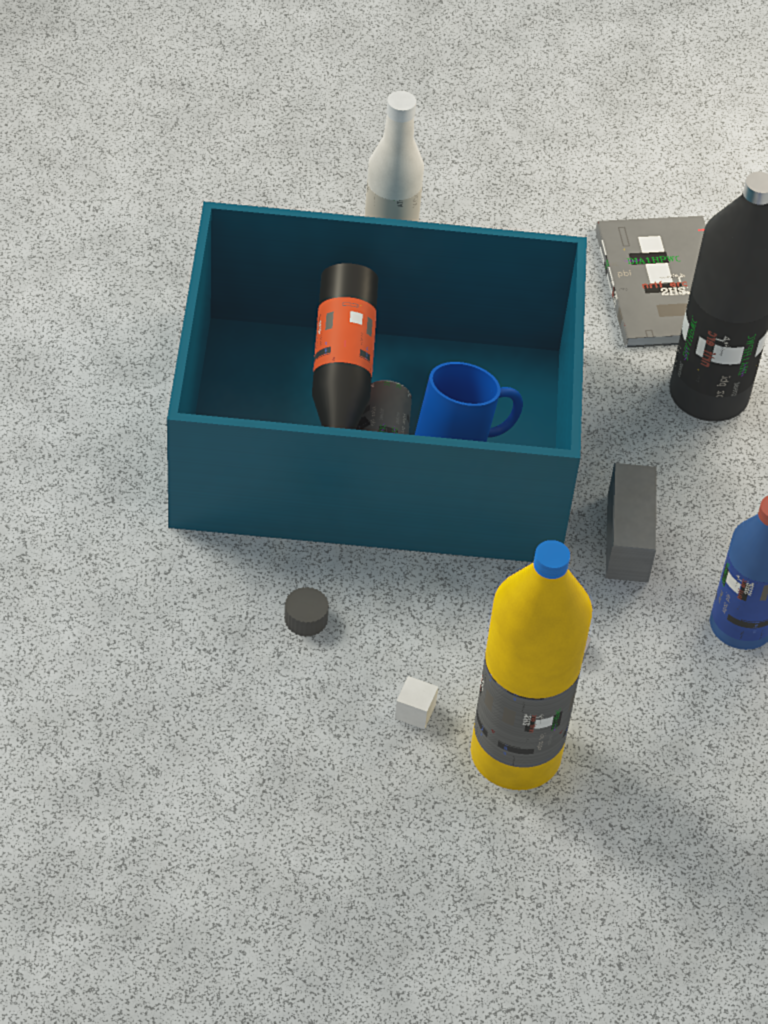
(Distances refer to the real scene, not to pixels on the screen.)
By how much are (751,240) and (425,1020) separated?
32.79 inches

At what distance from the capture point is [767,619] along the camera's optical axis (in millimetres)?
2423

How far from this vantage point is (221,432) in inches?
93.91

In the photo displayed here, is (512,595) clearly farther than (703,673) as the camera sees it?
No

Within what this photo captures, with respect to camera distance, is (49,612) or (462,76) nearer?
(49,612)

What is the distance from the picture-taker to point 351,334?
8.261ft

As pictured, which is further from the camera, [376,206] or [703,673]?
[376,206]

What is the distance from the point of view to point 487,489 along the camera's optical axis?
242.4cm

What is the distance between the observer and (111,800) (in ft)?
7.564

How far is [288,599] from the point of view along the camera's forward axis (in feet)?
7.980

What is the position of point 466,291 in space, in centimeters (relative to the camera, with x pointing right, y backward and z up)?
(8.8, -262.6, 23.5)

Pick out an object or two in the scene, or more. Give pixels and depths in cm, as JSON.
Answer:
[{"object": "cap", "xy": [306, 611], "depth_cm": 242.5}, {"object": "cube", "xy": [416, 702], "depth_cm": 235.7}]

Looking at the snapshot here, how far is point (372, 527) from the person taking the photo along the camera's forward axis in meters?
2.484

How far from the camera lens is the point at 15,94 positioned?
9.495 ft

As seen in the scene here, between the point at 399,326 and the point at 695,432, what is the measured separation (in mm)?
339

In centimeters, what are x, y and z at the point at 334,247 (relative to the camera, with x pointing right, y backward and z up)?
(-5.2, -258.9, 27.7)

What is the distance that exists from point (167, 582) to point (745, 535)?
1.883ft

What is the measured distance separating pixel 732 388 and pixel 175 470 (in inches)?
23.75
